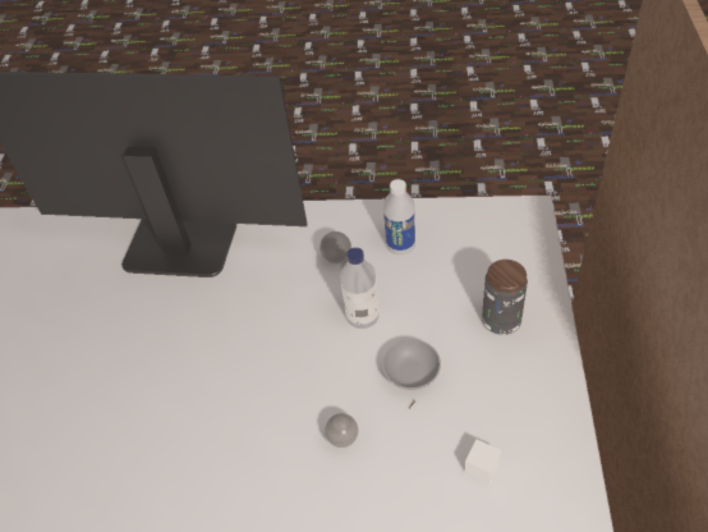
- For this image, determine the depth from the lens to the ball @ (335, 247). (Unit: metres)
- 1.46 m.
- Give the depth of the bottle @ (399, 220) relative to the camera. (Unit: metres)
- 1.43 m.
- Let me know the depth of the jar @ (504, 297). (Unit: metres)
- 1.27 m.
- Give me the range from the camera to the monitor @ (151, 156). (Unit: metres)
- 1.34 m.
